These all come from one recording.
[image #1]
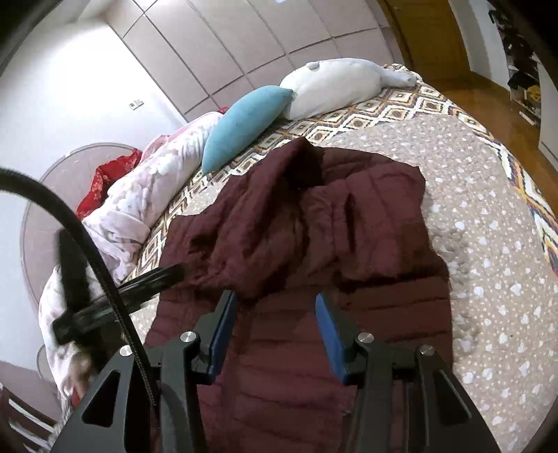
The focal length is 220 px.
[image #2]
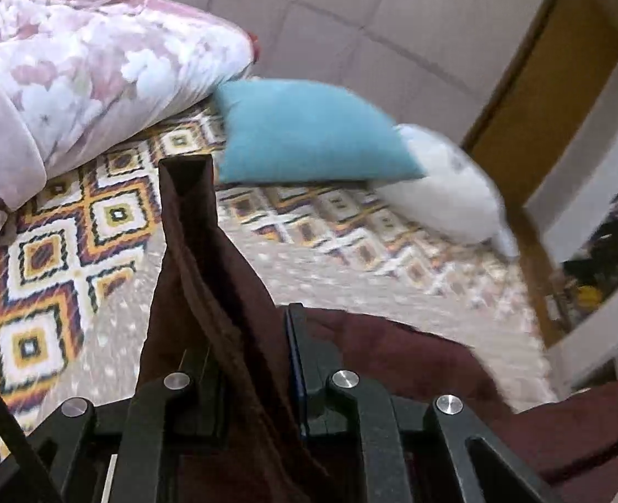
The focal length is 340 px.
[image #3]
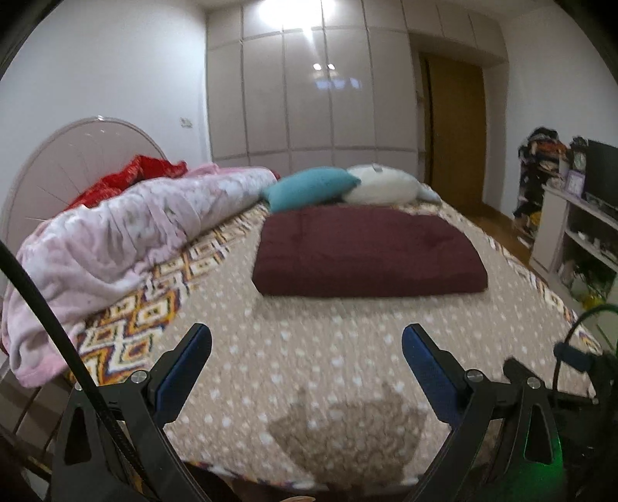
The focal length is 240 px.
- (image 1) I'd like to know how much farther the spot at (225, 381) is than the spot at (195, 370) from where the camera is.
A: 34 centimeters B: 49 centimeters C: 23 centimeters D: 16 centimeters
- D
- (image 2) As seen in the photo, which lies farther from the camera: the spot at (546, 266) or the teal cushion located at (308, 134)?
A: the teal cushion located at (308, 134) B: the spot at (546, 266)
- B
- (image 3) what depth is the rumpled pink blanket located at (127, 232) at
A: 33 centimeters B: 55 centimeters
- B
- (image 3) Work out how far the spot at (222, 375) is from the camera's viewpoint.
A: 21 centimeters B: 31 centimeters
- B
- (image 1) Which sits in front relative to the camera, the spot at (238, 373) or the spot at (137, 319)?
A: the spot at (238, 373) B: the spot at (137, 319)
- A
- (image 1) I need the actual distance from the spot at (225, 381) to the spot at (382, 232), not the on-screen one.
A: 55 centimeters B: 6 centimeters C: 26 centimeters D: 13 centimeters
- C
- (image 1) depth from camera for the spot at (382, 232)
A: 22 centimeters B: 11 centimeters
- A
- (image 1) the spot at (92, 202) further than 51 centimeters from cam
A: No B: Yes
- B
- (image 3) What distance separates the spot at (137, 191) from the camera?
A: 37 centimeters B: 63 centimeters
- B
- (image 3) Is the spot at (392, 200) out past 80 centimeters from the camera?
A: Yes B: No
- A
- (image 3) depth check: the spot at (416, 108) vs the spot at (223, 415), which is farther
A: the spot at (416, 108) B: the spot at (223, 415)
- A
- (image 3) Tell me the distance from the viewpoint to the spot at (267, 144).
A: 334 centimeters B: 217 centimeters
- B
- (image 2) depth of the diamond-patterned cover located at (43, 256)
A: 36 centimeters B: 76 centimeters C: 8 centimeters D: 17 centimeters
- A
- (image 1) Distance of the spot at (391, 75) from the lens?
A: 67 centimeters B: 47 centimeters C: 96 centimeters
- B
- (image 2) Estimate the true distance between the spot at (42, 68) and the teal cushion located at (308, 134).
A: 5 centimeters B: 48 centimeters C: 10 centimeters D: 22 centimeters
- B
